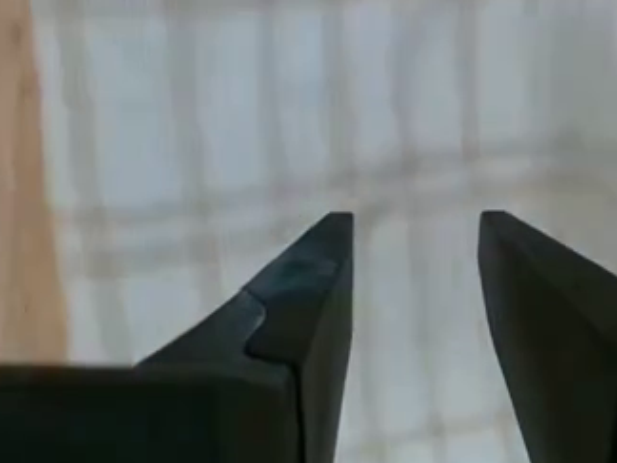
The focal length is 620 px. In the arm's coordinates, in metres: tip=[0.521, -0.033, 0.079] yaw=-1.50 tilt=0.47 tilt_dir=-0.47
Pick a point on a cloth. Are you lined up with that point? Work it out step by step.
Cloth: pixel (412, 12)
Spot straight below the gripper: (326, 212)
Gap right in the image ~ 0.025 m
Gap up in the image ~ 0.061 m
Image right, in the arm's axes = (cos(yaw), sin(yaw)) = (cos(-1.50), sin(-1.50)) = (0.071, -0.997)
Image up, in the arm's axes = (-sin(yaw), cos(yaw)) = (0.997, 0.071)
Move = gap right * image right + gap up * image up = 0.025 * (0.071, -0.997) + 0.061 * (0.997, 0.071) = (0.063, -0.021) m
New position = tip + move = (0.521, -0.033) + (0.063, -0.021) = (0.584, -0.054) m
Length of the move = sqrt(0.063**2 + (-0.021)**2) = 0.066 m
Lined up (within 0.02 m)? 0.066 >= 0.02, so no
